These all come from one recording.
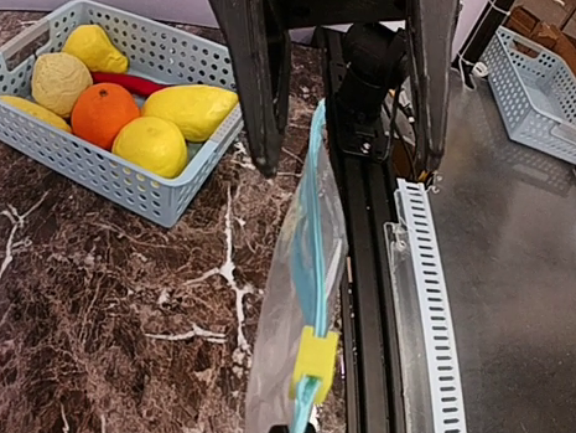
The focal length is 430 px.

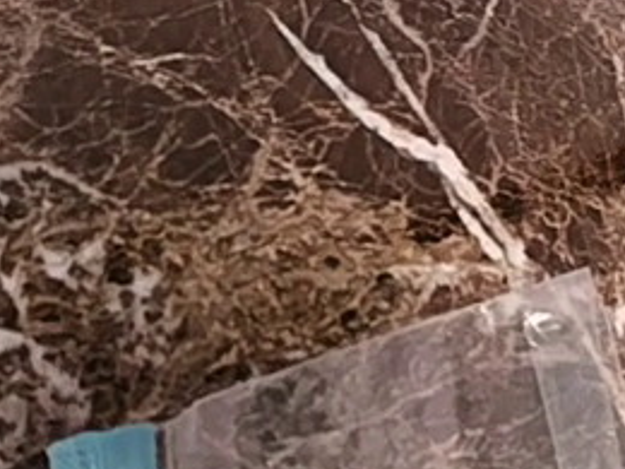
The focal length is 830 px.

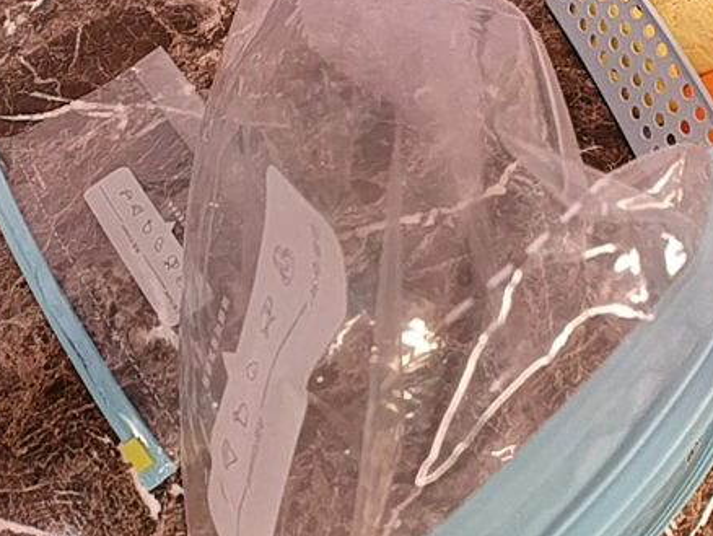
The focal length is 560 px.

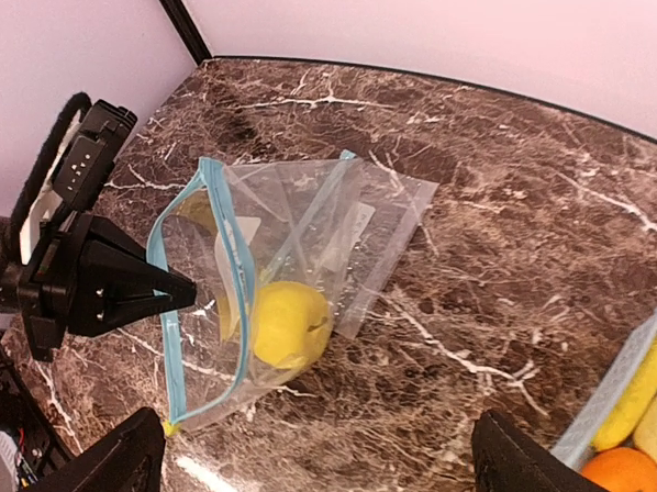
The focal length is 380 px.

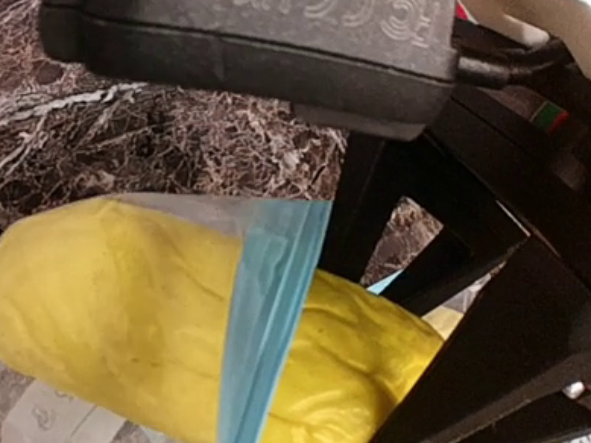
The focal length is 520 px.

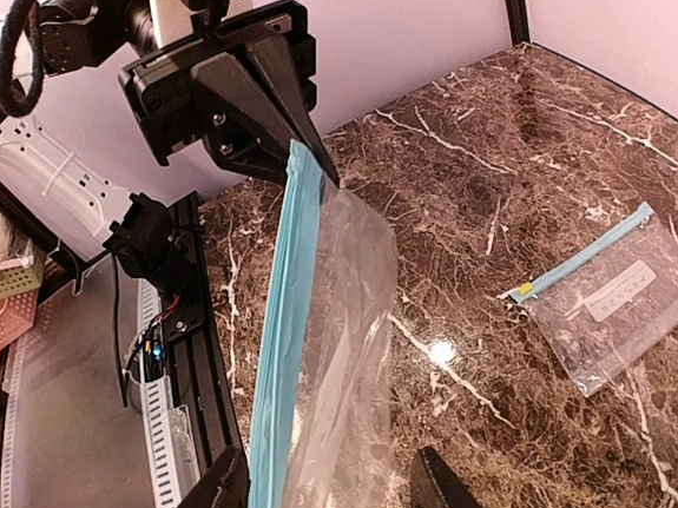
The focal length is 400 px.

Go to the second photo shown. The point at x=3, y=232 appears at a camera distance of 12.2 centimetres.
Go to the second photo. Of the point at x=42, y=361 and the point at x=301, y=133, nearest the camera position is the point at x=42, y=361.
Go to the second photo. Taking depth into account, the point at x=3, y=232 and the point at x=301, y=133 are 6.1 centimetres apart.
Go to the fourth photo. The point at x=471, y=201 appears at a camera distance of 40.1 centimetres.
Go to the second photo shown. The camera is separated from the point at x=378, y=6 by 17.6 centimetres.
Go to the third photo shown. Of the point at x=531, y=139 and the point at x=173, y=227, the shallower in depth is the point at x=173, y=227.
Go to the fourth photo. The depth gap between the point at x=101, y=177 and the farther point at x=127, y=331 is 26.5 centimetres.
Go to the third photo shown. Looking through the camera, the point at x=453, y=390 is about 26.1 centimetres away.
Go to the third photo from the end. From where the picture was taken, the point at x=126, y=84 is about 62.6 centimetres away.
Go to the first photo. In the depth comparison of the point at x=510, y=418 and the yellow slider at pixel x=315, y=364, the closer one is the yellow slider at pixel x=315, y=364.
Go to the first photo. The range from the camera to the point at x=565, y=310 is 47.4 centimetres.
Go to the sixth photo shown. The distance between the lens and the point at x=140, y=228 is 44.8 centimetres.
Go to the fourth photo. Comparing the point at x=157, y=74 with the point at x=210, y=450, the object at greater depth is the point at x=157, y=74.
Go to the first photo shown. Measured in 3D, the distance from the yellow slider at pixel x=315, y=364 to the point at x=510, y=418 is 41.0 centimetres.
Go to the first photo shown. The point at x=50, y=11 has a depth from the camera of 60.0 centimetres.
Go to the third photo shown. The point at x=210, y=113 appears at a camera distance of 29.2 centimetres.
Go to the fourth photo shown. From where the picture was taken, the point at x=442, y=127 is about 46.3 centimetres away.
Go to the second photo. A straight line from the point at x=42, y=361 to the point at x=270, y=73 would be 7.0 centimetres long.
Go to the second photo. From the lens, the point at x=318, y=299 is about 15.1 centimetres away.
